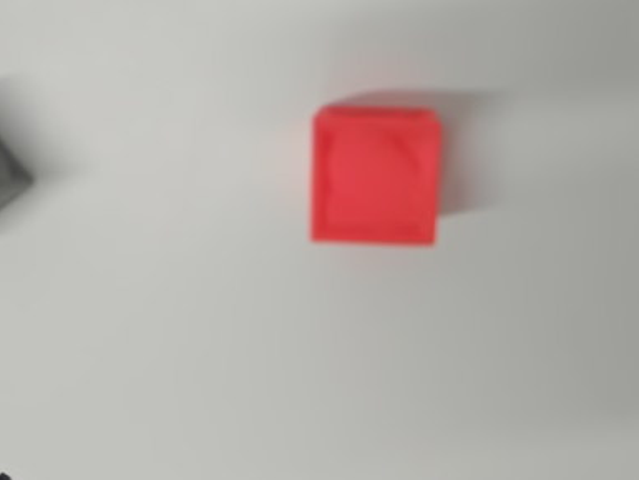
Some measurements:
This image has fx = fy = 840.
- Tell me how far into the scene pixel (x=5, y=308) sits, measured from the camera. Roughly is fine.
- 44 centimeters
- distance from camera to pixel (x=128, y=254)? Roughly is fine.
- 43 centimeters
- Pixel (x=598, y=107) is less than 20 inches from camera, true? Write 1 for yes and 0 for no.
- 1
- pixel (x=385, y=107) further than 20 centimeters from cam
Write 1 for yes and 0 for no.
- 1
